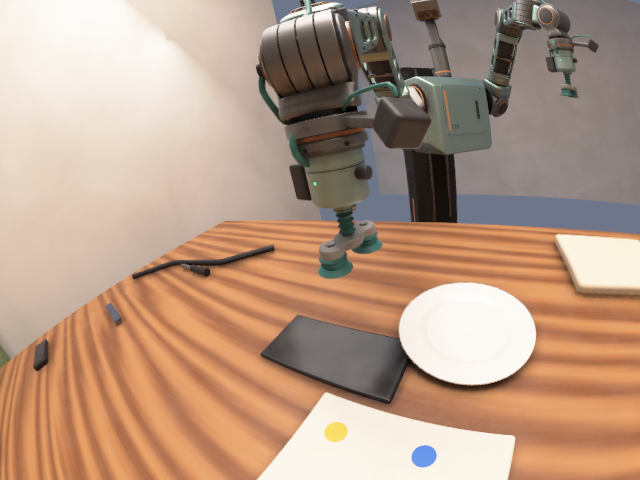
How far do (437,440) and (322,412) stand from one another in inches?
4.49

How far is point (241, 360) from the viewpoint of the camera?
0.309 m

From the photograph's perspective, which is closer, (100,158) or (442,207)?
(100,158)

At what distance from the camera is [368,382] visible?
0.776ft

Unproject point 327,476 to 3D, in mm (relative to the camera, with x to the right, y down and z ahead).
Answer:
(6, 197, 149)

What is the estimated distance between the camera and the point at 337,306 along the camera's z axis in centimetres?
38.2

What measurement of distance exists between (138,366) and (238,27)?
170.7 cm

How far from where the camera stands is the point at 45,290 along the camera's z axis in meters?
0.518

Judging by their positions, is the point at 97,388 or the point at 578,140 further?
the point at 578,140

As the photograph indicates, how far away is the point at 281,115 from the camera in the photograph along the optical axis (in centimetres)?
18.0

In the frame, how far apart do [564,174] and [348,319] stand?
11.890ft

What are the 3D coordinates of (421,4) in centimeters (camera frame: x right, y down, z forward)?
(33.1, -76.9, 53.5)

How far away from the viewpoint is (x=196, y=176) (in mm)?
1076

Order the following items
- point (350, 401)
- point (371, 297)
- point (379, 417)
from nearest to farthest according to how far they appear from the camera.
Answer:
1. point (379, 417)
2. point (350, 401)
3. point (371, 297)

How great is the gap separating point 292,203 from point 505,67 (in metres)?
1.419

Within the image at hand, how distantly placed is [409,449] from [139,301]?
2.091 ft

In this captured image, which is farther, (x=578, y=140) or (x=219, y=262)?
(x=578, y=140)

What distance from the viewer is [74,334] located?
1.327ft

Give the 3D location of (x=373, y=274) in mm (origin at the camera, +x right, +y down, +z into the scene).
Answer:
(94, 61, 441)

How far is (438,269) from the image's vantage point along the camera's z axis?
0.406m

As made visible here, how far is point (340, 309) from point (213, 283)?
1.026 ft

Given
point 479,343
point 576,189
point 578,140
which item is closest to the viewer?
point 479,343

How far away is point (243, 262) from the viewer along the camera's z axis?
60.5 centimetres
